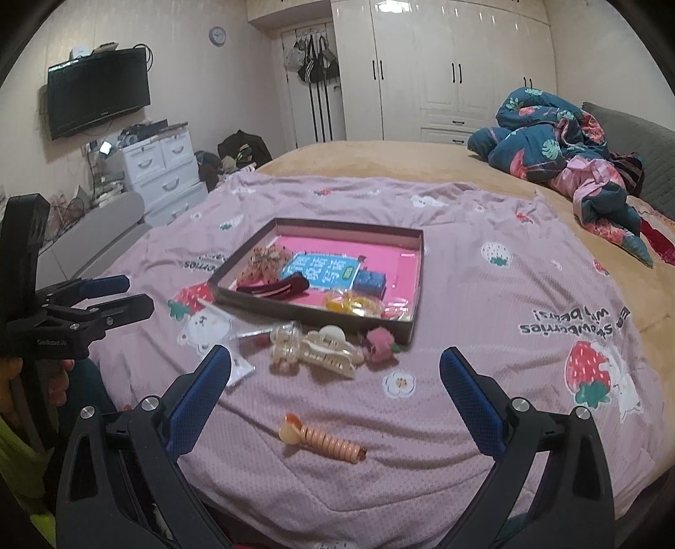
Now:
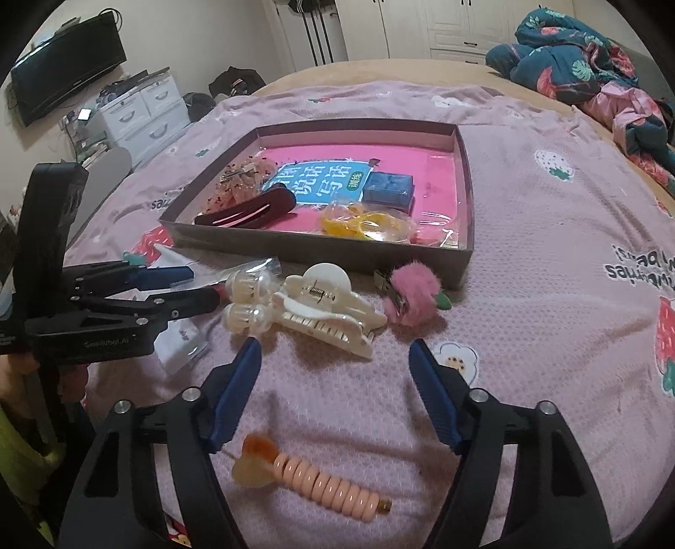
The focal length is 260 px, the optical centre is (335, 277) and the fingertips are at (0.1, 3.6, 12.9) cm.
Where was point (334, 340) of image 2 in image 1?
[334, 368]
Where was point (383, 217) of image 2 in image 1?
[364, 300]
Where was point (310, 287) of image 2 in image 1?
[323, 338]
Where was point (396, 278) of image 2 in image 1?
[369, 336]
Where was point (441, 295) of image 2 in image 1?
[394, 345]
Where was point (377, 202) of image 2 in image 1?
[362, 290]
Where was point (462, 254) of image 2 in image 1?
[408, 324]
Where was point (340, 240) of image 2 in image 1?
[337, 314]
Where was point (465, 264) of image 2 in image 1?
[410, 329]
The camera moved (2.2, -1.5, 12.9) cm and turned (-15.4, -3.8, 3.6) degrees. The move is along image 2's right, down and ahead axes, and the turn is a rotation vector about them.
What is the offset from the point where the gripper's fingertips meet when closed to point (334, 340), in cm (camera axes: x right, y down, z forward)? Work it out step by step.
Match in image 1: (334, 368)
Lens distortion: too large to triangulate
Depth ≈ 14.0 cm
Right of the camera = (x − centre x) × depth / focal length = (334 − 335) × 14.0 / 260 = -0.1 cm
Down from the camera = (y − centre y) × depth / focal length = (340 − 277) × 14.0 / 260 = 3.4 cm
Offset = (right, down, depth) − fingertips = (-0.1, 3.4, 14.0) − (0.1, 3.6, 12.9) = (-0.2, -0.2, 1.1) cm
Between the fingers? maybe
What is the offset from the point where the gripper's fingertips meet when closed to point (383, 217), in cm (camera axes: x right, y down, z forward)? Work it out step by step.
Match in image 1: (364, 300)
Lens distortion: too large to triangulate
Depth ≈ 20.1 cm
Right of the camera ≈ 3.8 cm
Down from the camera ≈ -4.8 cm
Offset = (right, down, depth) − fingertips = (3.8, -4.8, 20.1) − (0.1, 3.6, 12.9) = (3.7, -8.4, 7.2) cm
Between the fingers? no
